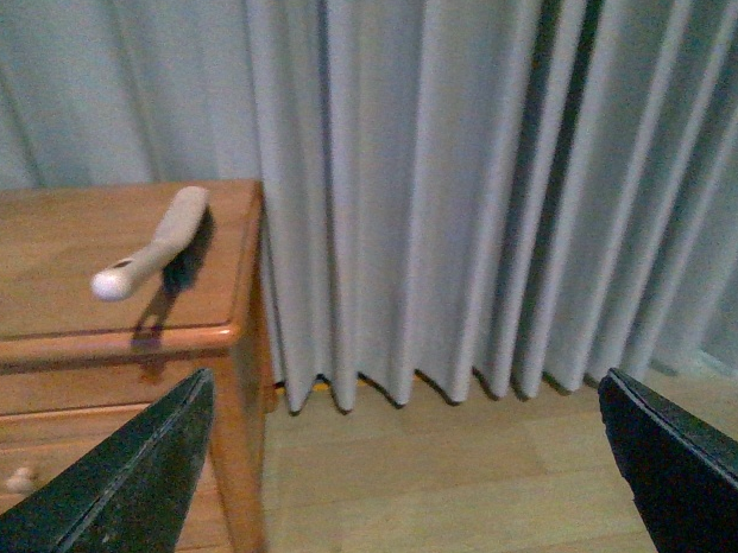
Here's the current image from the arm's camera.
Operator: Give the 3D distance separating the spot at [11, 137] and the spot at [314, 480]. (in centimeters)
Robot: 72.8cm
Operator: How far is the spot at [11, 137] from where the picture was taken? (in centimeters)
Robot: 65.1cm
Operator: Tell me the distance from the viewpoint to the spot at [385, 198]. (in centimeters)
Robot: 84.3cm
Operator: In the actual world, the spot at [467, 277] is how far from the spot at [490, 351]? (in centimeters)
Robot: 22.0cm
